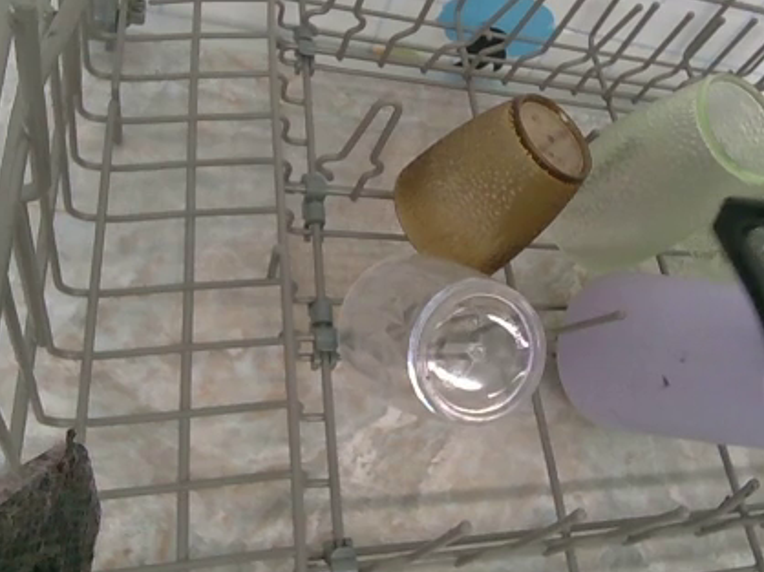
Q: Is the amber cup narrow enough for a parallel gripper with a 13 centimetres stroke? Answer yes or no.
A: Yes
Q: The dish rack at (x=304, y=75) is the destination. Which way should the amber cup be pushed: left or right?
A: Left
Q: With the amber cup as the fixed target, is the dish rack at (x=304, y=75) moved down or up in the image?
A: Down
